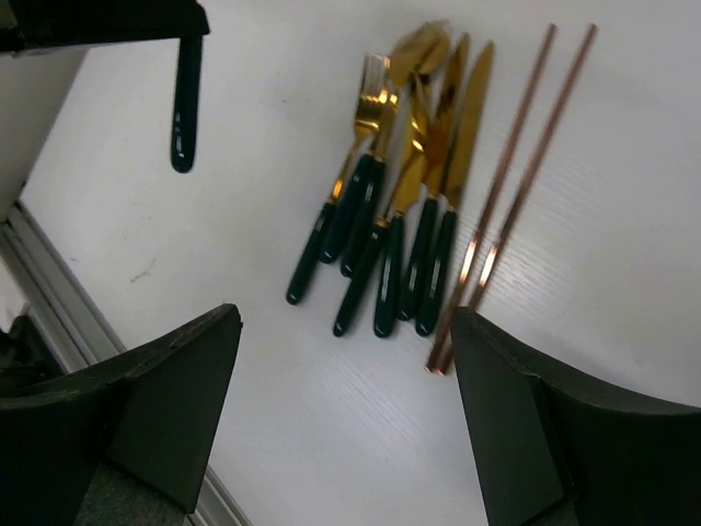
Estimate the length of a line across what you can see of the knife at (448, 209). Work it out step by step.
Physical size ≈ 19.2 cm
Endpoints: (422, 335), (483, 49)
Size in pixels = √((483 − 422)² + (335 − 49)²) = 292 px
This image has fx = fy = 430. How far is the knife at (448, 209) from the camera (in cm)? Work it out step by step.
Distance from the camera = focal length × physical size / size in pixels = 430 × 19.2 / 292 = 28.3 cm
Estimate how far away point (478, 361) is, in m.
0.113
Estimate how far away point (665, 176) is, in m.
0.228
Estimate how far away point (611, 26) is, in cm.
24.9
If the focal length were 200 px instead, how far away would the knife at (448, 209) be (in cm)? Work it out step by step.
Distance from the camera = focal length × physical size / size in pixels = 200 × 19.2 / 292 = 13.2 cm
